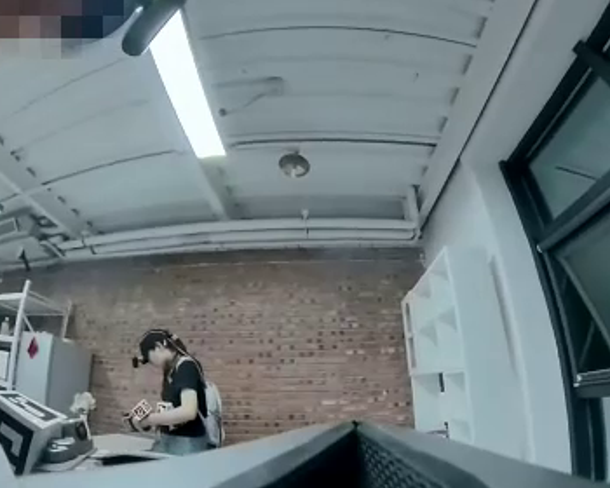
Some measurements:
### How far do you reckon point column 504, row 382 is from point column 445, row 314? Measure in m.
0.49 m.

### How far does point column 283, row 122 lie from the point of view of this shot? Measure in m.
1.90 m.

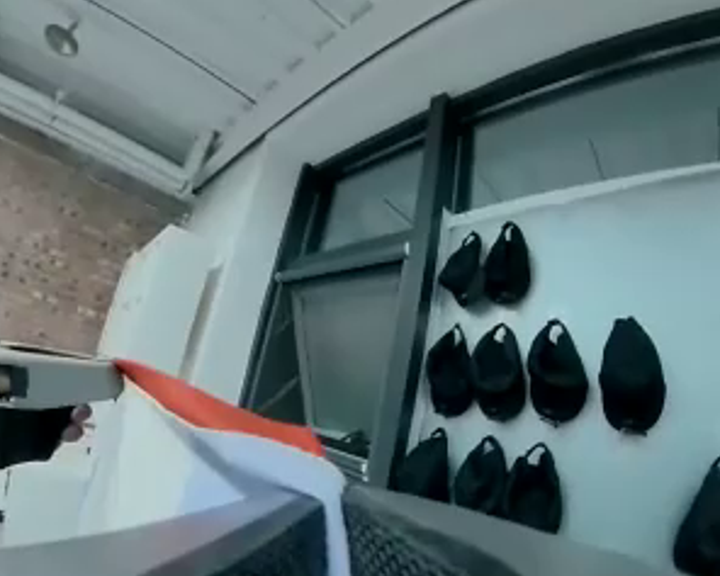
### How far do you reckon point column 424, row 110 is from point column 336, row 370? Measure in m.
1.29 m.

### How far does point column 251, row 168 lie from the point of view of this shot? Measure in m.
2.05 m.

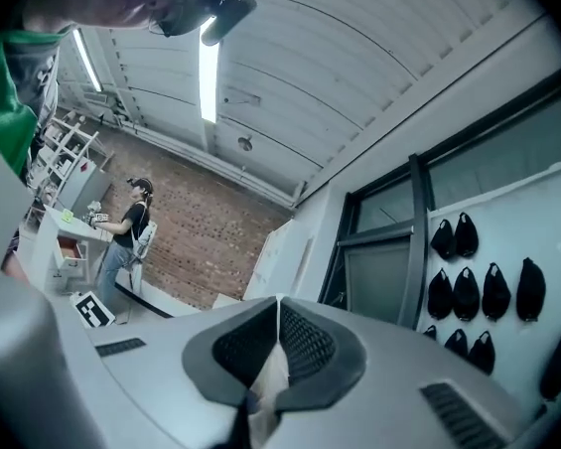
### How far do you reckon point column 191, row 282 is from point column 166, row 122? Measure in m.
2.93 m.

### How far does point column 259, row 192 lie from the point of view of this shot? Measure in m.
2.62 m.

